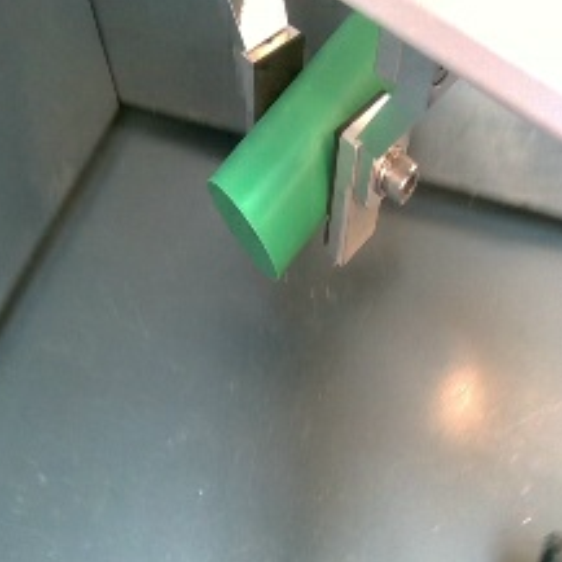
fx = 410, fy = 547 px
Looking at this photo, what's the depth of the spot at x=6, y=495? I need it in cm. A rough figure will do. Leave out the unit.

14

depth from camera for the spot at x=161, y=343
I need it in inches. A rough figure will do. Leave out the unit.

7

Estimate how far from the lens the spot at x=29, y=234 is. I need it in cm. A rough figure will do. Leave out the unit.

18

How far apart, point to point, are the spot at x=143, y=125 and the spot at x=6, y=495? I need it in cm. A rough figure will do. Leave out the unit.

15

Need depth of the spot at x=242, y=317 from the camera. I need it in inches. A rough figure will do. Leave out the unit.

7

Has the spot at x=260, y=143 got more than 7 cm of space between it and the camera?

yes

